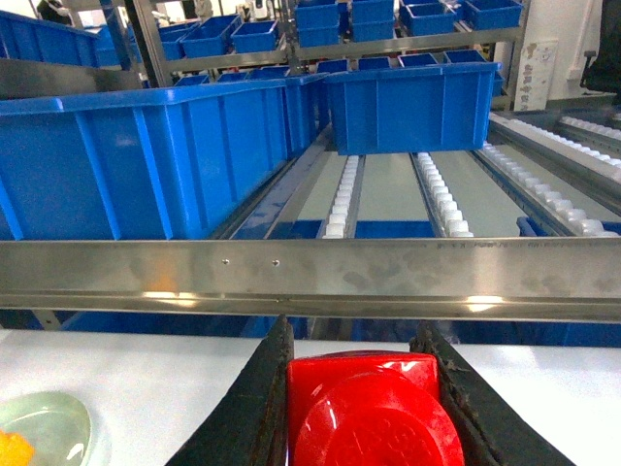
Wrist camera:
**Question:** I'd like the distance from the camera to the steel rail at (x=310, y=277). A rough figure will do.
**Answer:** approximately 42 cm

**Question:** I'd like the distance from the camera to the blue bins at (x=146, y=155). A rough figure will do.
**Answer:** approximately 39 cm

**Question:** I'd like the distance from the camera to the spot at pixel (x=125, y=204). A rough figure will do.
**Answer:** approximately 42 cm

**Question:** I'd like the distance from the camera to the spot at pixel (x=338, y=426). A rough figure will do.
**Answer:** approximately 7 cm

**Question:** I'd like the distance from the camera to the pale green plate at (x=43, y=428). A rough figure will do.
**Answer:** approximately 44 cm

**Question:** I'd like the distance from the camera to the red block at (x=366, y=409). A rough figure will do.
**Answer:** approximately 7 cm

